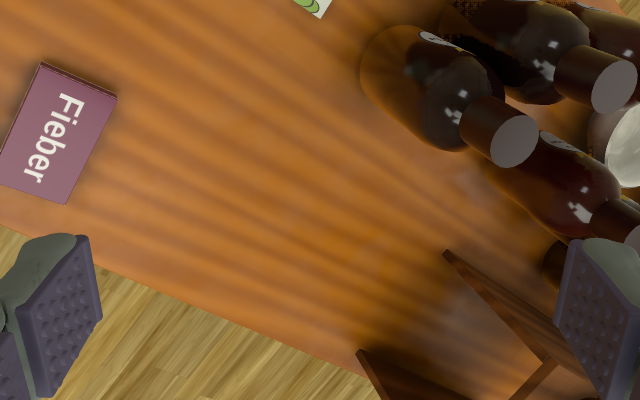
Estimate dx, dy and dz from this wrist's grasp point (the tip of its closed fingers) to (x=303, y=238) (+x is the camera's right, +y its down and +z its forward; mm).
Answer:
(-22, 29, 587)

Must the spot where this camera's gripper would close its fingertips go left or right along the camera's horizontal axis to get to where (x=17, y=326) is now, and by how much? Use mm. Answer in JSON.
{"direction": "left", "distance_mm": 57}

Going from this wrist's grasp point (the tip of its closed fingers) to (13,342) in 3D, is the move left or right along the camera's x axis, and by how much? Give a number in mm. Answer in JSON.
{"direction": "left", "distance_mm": 55}

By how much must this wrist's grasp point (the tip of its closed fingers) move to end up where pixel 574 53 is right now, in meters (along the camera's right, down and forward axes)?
(0.215, -0.142, 0.372)

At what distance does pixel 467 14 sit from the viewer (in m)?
0.60

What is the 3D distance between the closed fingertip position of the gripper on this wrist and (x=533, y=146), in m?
0.40

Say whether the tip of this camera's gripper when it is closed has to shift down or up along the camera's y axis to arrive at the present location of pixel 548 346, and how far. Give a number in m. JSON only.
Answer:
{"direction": "down", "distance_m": 0.150}

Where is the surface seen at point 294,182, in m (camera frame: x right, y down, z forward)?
(-0.029, -0.020, 0.684)

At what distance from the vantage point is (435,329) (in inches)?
35.06

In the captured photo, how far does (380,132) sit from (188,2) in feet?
0.85

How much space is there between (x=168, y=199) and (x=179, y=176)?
29 millimetres

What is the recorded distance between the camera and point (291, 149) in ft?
2.17

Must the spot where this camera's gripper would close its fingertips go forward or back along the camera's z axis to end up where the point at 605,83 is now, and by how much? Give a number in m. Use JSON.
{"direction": "forward", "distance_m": 0.348}

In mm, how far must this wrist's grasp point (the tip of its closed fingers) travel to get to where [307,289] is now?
635

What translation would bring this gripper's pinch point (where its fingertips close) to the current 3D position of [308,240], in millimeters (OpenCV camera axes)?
(-16, 32, 591)

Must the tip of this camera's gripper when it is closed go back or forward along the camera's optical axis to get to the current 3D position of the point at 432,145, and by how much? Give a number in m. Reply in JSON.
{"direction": "forward", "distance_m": 0.416}

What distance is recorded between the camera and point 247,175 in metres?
0.66

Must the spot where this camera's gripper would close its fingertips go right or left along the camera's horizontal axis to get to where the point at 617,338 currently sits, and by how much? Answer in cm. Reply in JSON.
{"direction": "right", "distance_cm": 5.4}

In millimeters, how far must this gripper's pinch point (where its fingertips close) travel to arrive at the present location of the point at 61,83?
470

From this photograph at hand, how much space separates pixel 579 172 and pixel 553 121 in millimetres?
152
